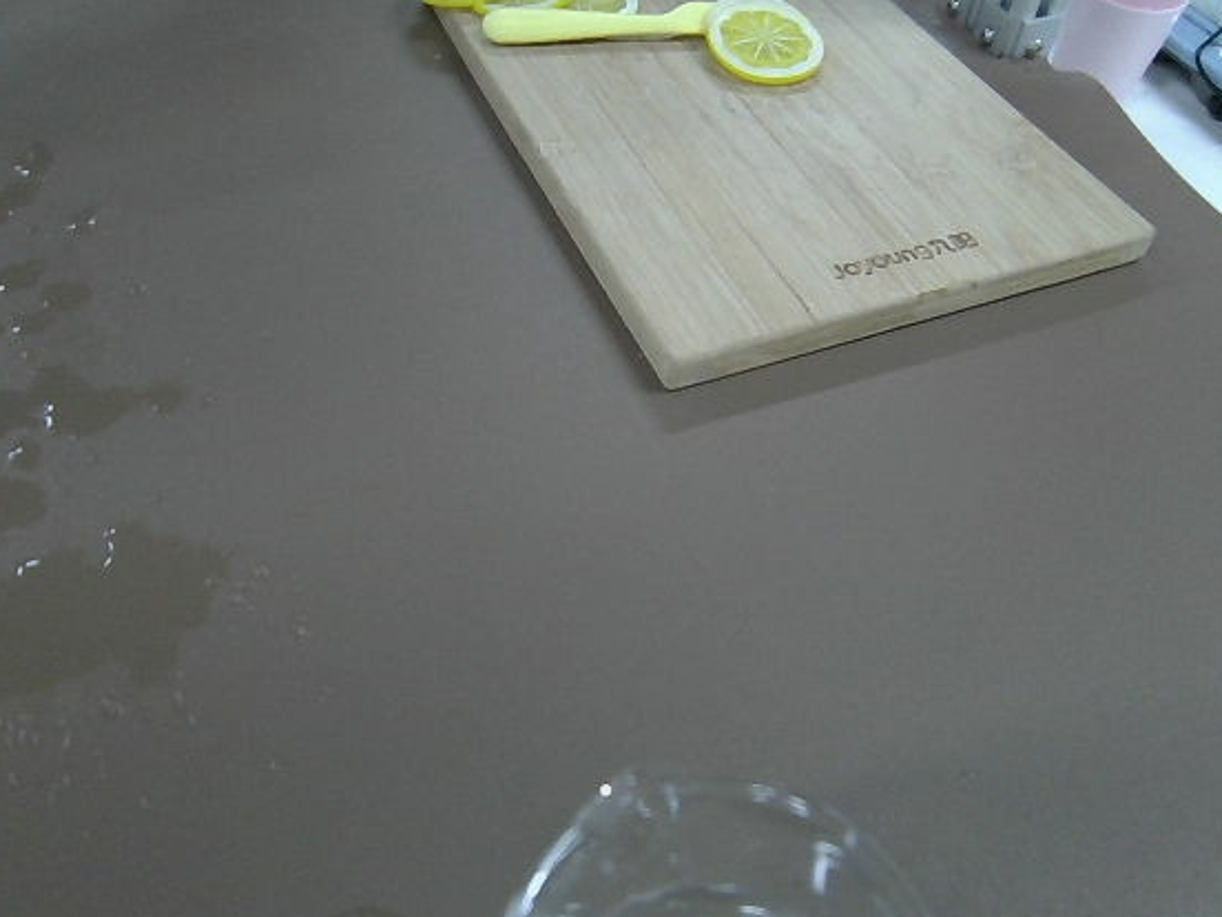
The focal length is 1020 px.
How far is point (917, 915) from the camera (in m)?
0.278
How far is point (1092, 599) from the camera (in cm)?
34.8
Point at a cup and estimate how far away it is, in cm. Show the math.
Pixel: (691, 900)
Edge pixels: (516, 895), (915, 895)
Size in pixels = 915 - 516 = 399 px
True size ≈ 10.9 cm
Distance from the camera = focal length × true size / size in pixels = 1020 × 10.9 / 399 = 27.9 cm
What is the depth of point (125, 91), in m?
0.506
